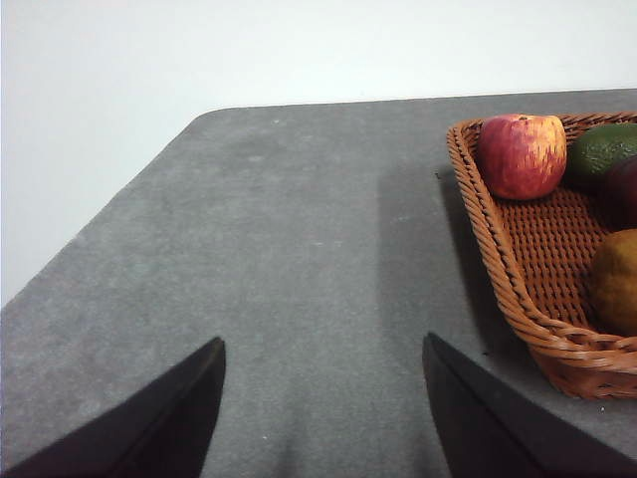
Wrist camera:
<question>Tell me which way, left or right, the TCP should go for the red-yellow apple @ 521,163.
A. left B. right</question>
<answer>B. right</answer>
<question>Tell me which way, left or right, the TCP should go for the green fruit @ 604,144.
A. left B. right</question>
<answer>B. right</answer>
<question>Tell me which way, left or right, the TCP should go for the brown wicker basket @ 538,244.
A. left B. right</question>
<answer>B. right</answer>
<question>Is the brown wicker basket still farther away than 10 centimetres along the line the tool tip is pointing?
A. Yes B. No</question>
<answer>A. Yes</answer>
<question>The red-yellow apple @ 521,163 — depth?
A. 35.5 centimetres B. 75.1 centimetres C. 16.8 centimetres</question>
<answer>A. 35.5 centimetres</answer>
